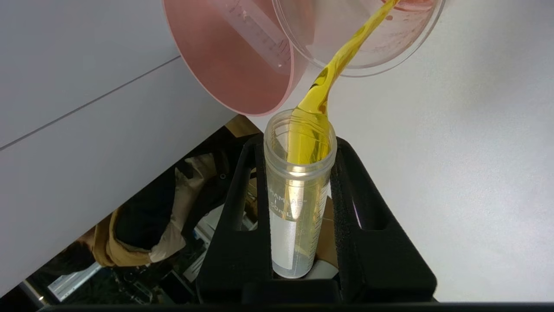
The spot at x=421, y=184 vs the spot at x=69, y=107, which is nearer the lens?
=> the spot at x=421, y=184
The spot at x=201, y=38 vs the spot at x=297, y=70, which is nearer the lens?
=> the spot at x=297, y=70
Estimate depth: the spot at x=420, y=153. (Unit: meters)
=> 0.269 m
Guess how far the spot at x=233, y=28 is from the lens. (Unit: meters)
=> 0.296 m
